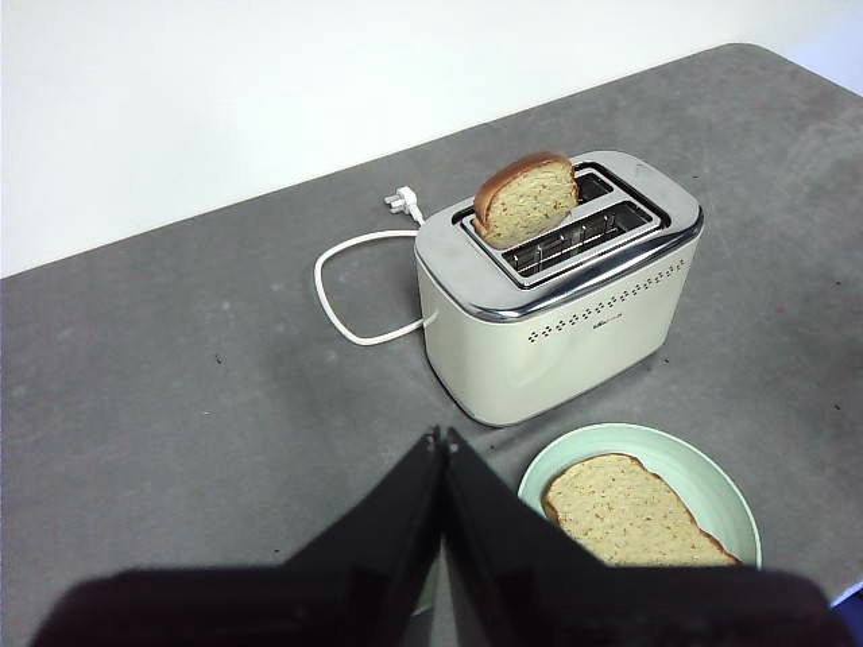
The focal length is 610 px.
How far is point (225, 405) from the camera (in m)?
0.655
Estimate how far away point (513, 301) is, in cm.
48.2
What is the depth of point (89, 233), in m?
0.826
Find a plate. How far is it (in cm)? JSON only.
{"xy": [720, 511], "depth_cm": 52.8}
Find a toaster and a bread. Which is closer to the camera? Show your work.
Toaster: pixel (531, 322), depth ≈ 48.5 cm
Bread: pixel (529, 196), depth ≈ 53.7 cm
Comparison: 48.5 < 53.7
Answer: toaster
